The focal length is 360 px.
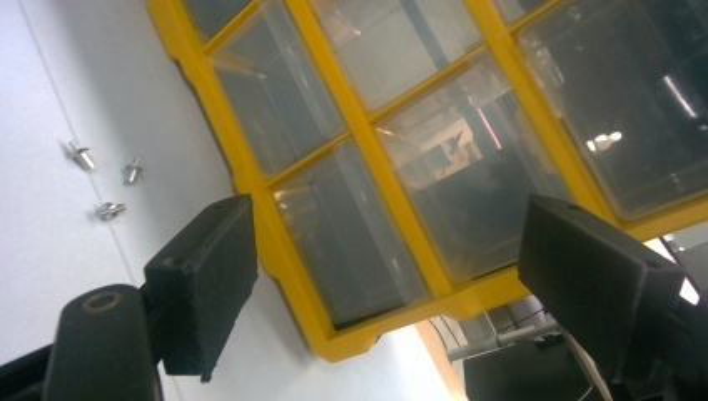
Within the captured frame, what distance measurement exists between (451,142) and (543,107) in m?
0.051

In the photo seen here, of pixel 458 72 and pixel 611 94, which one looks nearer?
pixel 611 94

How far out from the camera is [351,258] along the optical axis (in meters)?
0.251

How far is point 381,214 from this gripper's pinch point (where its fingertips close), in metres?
0.122

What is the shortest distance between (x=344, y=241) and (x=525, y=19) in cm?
17.0

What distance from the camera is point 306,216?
265mm

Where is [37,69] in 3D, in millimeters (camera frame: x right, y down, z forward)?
(-171, -72, 196)

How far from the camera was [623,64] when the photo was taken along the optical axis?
176 millimetres

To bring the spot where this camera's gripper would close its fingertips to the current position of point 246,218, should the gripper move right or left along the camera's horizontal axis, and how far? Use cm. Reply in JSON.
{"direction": "left", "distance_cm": 3.7}

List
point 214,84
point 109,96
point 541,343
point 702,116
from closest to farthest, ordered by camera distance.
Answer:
point 702,116
point 109,96
point 214,84
point 541,343

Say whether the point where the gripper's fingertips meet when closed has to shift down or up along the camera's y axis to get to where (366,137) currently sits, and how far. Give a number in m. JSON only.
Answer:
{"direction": "up", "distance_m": 0.049}

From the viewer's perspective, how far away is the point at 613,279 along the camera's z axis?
0.231 feet

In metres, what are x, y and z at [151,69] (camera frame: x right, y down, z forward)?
(-0.148, -0.097, 0.266)

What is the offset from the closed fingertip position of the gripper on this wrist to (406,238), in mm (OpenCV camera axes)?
(25, 15, 117)

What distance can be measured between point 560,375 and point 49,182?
78.19 inches

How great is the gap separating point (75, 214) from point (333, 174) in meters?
0.146

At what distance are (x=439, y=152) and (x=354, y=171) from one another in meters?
0.056

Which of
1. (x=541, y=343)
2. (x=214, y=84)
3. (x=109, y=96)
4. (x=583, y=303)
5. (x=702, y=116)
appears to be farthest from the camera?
(x=541, y=343)

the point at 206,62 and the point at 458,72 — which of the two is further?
the point at 206,62

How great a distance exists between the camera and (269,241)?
0.263 metres

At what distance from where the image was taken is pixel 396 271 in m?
0.231

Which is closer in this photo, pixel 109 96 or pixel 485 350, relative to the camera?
pixel 109 96

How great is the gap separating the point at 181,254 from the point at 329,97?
0.621ft

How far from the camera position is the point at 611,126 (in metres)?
0.181

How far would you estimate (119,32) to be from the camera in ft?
0.839

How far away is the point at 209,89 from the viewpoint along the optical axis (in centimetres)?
27.8

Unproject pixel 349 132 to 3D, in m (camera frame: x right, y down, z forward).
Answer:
(-0.001, -0.045, 0.238)
